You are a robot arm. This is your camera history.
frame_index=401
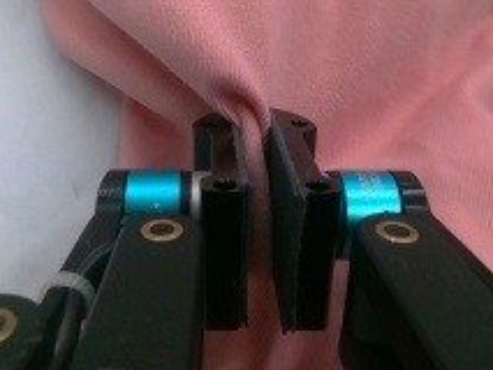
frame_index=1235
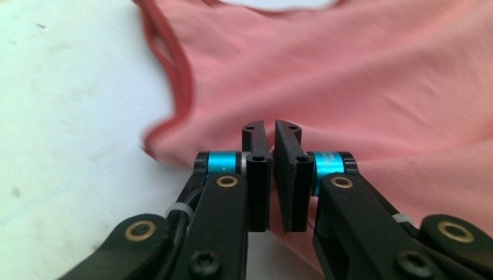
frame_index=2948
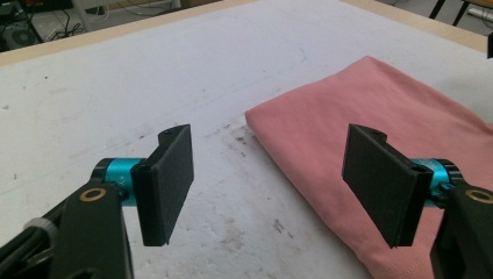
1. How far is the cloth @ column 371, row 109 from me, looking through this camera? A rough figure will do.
As far as I can tell, the cloth @ column 371, row 109 is 22cm from the camera.
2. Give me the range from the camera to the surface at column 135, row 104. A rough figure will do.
The surface at column 135, row 104 has a depth from the camera of 25cm.
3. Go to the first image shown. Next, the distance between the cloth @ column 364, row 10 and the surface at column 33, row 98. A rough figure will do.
The straight-line distance between the cloth @ column 364, row 10 and the surface at column 33, row 98 is 9cm.
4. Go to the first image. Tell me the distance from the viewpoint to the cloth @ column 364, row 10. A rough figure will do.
The estimated depth of the cloth @ column 364, row 10 from the camera is 13cm.
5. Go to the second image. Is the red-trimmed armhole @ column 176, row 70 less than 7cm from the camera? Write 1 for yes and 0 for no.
0
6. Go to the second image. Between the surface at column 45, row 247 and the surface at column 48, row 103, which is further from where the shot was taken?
Out of the surface at column 48, row 103 and the surface at column 45, row 247, the one further from the camera is the surface at column 48, row 103.
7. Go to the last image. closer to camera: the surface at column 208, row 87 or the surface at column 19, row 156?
The nearer to the camera, of the surface at column 208, row 87 and the surface at column 19, row 156, is the surface at column 19, row 156.
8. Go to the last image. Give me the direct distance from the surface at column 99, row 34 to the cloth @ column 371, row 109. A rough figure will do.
The estimated distance from the cloth @ column 371, row 109 to the surface at column 99, row 34 is 38cm.
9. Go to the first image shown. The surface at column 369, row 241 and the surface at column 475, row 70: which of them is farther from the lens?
Between the surface at column 369, row 241 and the surface at column 475, row 70, the greater distance from the camera belongs to the surface at column 475, row 70.
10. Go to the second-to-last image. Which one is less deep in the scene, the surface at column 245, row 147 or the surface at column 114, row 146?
Checking the surface at column 245, row 147 against the surface at column 114, row 146, the one with less depth is the surface at column 245, row 147.
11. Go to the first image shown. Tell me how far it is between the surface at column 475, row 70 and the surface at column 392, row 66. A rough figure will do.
Measured in 3D, the distance from the surface at column 475, row 70 to the surface at column 392, row 66 is 4cm.
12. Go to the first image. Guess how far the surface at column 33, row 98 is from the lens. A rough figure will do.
Relative to the camera, the surface at column 33, row 98 sits at a depth of 13cm.
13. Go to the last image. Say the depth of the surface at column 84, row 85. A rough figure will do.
The range from the camera to the surface at column 84, row 85 is 27cm.
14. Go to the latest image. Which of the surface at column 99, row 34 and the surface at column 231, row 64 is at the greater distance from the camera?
Looking at the surface at column 99, row 34 and the surface at column 231, row 64, the one further back is the surface at column 99, row 34.
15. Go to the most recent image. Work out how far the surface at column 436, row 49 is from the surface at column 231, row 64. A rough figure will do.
The actual distance between the surface at column 436, row 49 and the surface at column 231, row 64 is close to 29cm.
